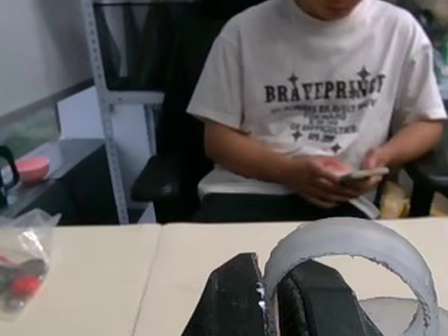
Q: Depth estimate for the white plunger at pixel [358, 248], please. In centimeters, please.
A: Depth: 9.0 centimeters.
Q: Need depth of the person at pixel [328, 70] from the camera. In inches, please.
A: Approximately 47.2 inches.
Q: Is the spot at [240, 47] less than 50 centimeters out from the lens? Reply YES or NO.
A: NO
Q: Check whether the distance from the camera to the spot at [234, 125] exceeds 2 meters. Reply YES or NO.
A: NO
